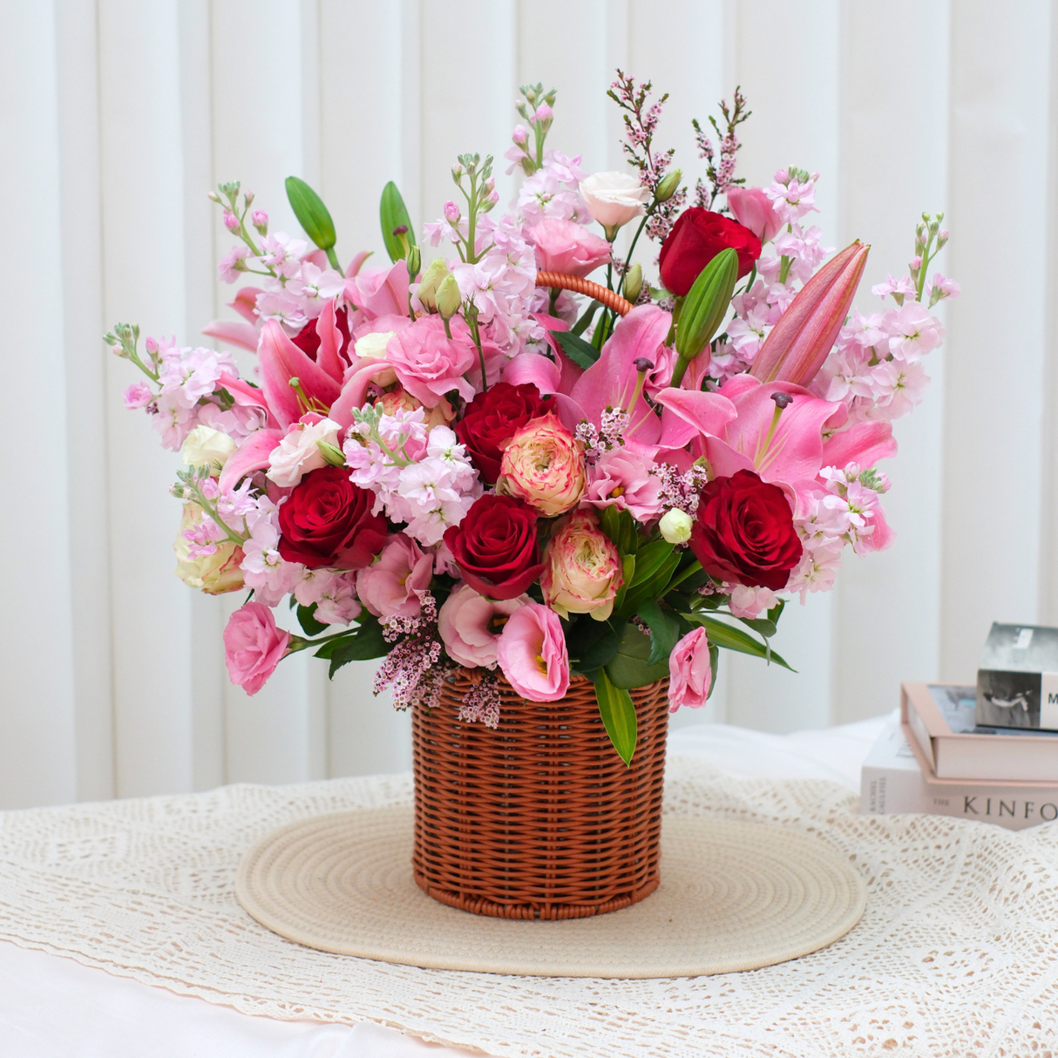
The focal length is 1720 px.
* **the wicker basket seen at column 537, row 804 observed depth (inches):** 44.1
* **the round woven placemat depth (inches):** 44.0
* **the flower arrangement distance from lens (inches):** 39.3
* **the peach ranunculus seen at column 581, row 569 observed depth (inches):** 39.4
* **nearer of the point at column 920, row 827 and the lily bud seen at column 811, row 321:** lily bud seen at column 811, row 321
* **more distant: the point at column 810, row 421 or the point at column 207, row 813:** point at column 207, row 813
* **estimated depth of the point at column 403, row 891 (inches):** 47.4
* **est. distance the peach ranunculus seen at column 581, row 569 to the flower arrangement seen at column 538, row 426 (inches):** 3.4
